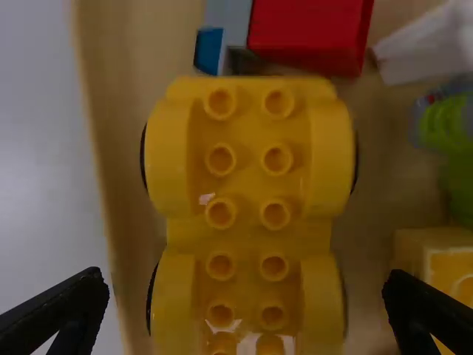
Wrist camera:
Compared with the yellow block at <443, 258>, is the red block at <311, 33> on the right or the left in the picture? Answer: left
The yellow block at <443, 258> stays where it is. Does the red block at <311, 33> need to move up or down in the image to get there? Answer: down
